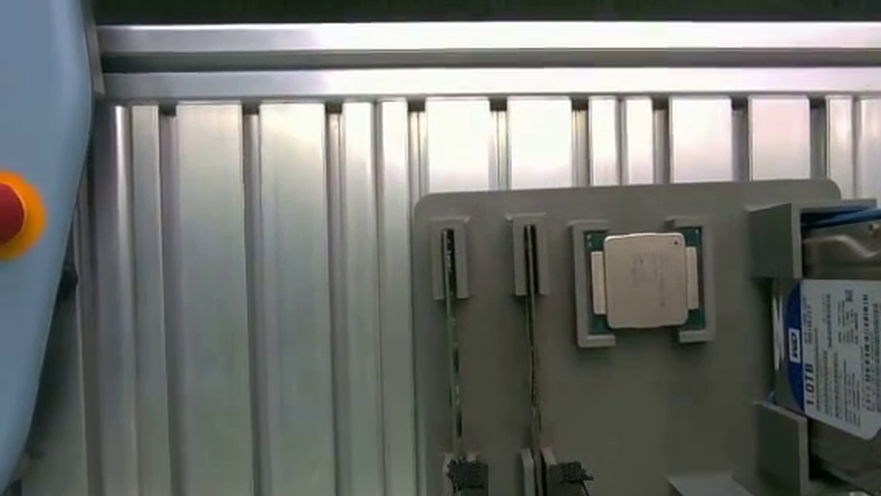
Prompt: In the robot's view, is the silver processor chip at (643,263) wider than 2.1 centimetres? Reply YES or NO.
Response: YES.

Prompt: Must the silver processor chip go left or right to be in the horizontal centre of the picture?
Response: left

